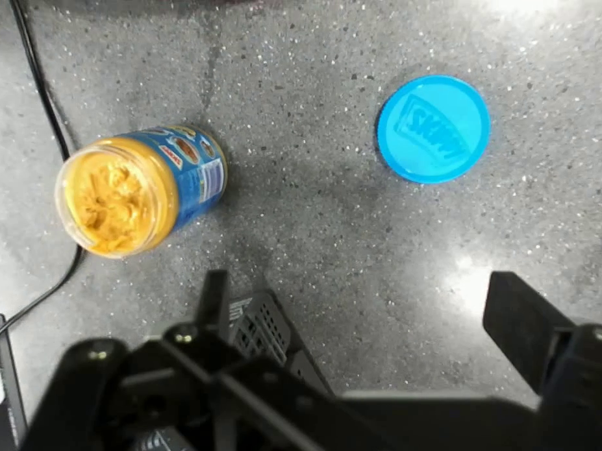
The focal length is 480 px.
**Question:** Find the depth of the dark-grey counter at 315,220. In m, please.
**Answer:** 0.378 m.

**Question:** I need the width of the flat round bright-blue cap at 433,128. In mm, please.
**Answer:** 73 mm.

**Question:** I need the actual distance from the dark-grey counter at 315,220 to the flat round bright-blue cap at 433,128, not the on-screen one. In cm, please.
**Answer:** 11.1 cm.

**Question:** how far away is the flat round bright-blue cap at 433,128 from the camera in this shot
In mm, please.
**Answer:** 319 mm.

